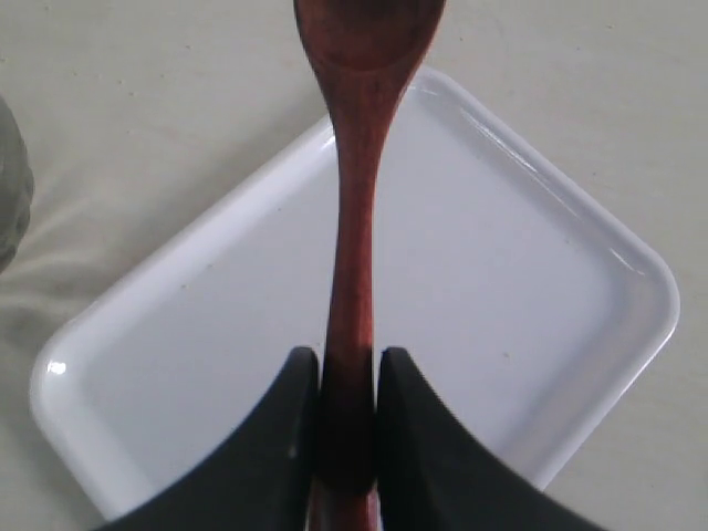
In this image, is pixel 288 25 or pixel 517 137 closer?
pixel 517 137

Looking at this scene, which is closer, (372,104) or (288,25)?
(372,104)

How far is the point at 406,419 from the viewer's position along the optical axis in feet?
0.283

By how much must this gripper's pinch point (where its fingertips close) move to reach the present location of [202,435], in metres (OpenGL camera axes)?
(-0.066, -0.053, -0.123)

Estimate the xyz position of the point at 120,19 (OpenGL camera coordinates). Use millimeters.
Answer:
(-134, 129, -317)

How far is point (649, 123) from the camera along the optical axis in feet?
1.002

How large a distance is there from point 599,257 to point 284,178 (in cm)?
16.4

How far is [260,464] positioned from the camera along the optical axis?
0.073m

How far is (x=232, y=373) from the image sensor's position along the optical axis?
25.3 cm

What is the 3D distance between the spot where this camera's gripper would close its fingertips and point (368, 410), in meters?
0.019

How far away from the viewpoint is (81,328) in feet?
0.818

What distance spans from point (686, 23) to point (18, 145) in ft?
1.198

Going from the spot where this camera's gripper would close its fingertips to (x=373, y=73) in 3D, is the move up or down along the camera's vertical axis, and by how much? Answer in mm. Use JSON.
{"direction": "up", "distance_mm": 74}

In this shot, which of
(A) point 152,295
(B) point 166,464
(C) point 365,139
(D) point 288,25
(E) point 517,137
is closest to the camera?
(C) point 365,139

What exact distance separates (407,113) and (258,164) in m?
0.087

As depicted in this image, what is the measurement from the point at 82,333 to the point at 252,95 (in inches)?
5.91

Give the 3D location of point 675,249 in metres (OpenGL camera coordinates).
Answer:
(0.165, -0.003, -0.281)

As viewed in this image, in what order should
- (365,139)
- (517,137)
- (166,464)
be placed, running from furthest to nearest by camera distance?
(517,137) > (166,464) > (365,139)

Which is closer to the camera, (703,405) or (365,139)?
(365,139)

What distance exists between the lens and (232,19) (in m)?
0.320

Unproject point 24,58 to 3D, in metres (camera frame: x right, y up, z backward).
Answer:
(-0.182, 0.103, -0.306)

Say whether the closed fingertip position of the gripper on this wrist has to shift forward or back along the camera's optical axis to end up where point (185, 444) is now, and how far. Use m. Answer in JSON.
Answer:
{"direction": "forward", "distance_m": 0.122}

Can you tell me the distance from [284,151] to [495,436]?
6.83 inches

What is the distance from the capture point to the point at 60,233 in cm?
27.2

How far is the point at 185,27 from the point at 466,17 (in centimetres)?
16.5

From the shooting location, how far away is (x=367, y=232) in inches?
4.72

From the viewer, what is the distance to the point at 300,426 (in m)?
0.084
